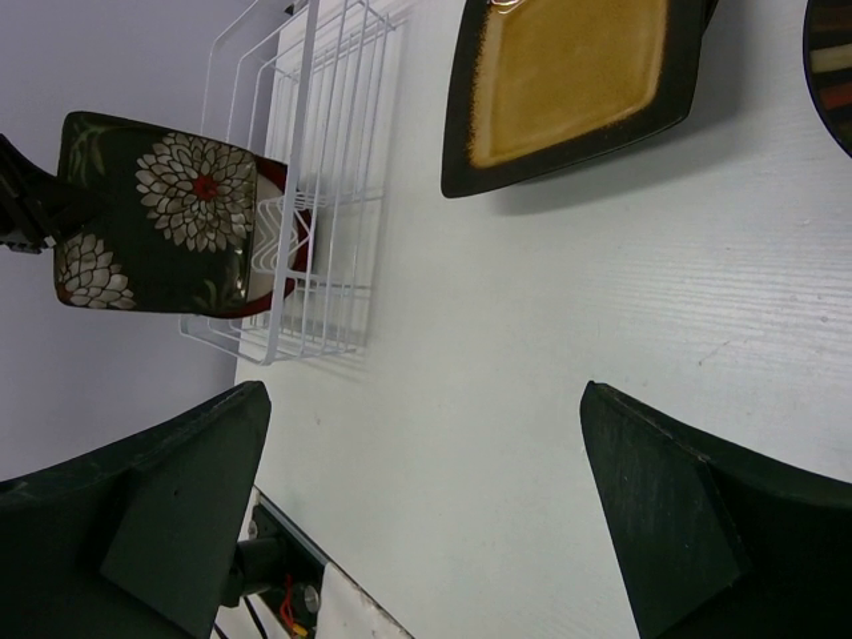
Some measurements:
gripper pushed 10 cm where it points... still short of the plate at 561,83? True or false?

True.

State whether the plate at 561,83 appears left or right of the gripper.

right

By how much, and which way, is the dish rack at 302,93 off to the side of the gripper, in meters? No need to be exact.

left by 0.11

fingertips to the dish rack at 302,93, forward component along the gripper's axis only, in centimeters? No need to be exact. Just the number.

40

